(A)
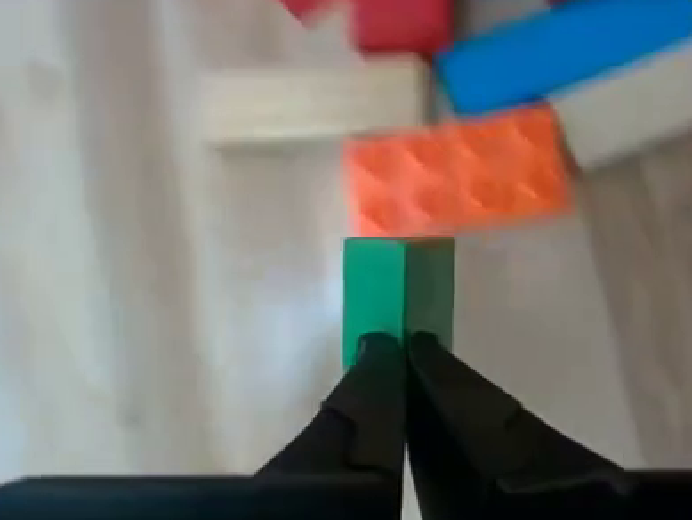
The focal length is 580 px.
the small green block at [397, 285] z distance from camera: 11.3 cm
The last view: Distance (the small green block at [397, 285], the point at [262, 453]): 11.0 cm
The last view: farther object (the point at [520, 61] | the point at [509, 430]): the point at [520, 61]
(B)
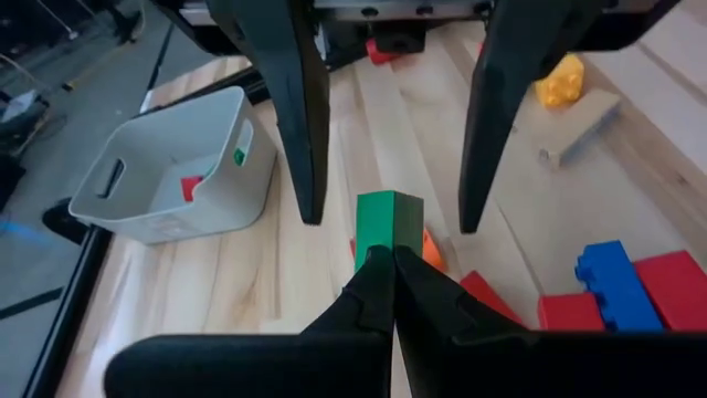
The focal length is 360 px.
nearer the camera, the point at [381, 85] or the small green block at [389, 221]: the small green block at [389, 221]
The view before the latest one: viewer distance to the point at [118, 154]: 21.2 cm
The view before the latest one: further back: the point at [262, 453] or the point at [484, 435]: the point at [262, 453]
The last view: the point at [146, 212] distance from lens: 45.0 cm
